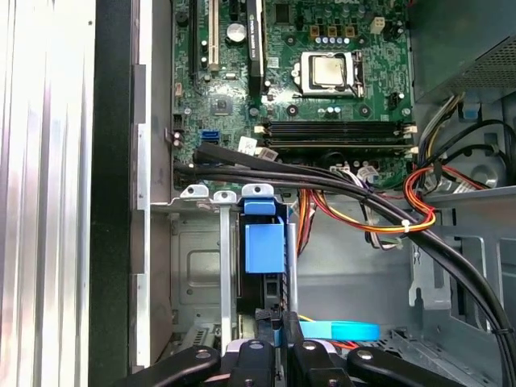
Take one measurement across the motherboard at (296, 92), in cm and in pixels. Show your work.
True size ~ 24.6 cm
Edges: (172, 92), (410, 92)
Apparent size = 410 - 172 = 238 px
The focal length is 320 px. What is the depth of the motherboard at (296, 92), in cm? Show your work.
Depth = focal length * true size / apparent size = 320 * 24.6 / 238 = 33.1 cm
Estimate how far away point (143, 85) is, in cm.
16.5
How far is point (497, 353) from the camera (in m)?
0.224
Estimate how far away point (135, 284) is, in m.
0.156
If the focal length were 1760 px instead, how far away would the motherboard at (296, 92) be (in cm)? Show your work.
Depth = focal length * true size / apparent size = 1760 * 24.6 / 238 = 181.9 cm
